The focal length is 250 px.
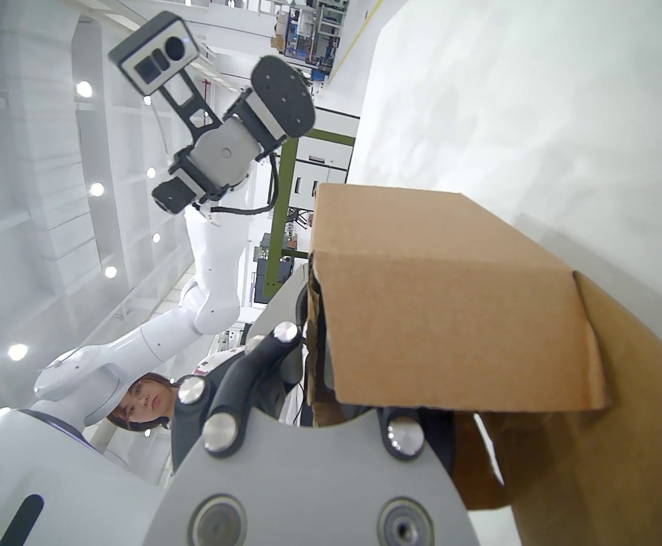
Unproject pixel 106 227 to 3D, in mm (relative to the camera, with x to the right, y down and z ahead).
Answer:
(-3737, -500, 3970)

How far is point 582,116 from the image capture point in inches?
4.20

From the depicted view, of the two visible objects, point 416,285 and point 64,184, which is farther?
point 64,184

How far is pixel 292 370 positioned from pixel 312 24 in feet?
13.67

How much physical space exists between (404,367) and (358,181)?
0.43 meters

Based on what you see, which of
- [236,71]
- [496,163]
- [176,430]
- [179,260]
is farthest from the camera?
[179,260]

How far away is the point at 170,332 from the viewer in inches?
18.27

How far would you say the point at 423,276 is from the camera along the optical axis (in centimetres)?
6.9

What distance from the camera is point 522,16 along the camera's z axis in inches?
5.47

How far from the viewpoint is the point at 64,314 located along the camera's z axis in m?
3.42

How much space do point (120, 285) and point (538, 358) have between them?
5.83 metres

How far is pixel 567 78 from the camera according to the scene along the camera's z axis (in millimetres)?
114

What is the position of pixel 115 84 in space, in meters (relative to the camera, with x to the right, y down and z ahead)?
(-3.202, -2.627, 3.420)

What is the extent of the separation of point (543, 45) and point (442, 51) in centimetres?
12.5

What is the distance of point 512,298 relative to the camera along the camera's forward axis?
66 millimetres

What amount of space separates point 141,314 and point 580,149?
613.0 centimetres

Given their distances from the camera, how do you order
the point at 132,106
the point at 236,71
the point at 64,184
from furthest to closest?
the point at 236,71
the point at 132,106
the point at 64,184

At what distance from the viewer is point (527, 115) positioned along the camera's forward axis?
0.448ft

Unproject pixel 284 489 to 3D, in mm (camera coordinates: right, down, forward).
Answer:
(-9, 49, 48)

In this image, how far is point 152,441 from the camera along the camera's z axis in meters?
3.91

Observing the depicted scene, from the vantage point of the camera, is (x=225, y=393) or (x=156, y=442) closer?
(x=225, y=393)

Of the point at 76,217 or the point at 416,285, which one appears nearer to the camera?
the point at 416,285

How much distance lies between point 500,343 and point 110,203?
5.33m
